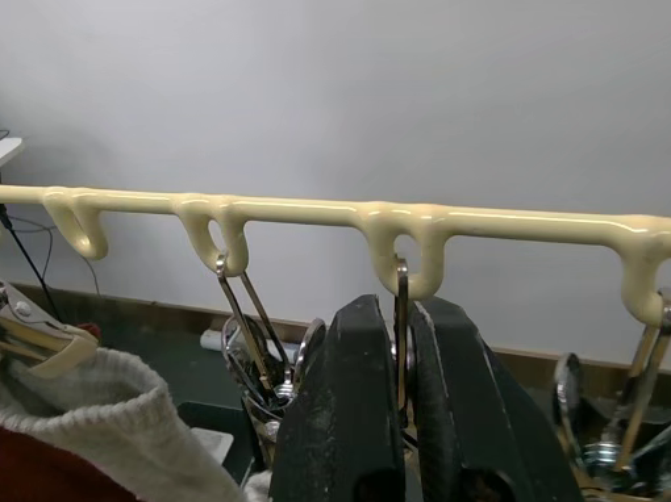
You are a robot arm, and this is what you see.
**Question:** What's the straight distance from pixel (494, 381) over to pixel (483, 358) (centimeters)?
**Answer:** 0.5 cm

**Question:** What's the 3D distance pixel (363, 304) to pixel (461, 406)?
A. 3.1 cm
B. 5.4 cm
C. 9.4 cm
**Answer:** A

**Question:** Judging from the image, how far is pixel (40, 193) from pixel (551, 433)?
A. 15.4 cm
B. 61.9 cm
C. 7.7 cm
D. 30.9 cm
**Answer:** A

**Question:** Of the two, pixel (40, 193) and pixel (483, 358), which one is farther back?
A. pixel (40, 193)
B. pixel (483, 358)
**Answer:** A

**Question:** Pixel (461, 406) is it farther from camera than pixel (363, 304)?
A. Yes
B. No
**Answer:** B

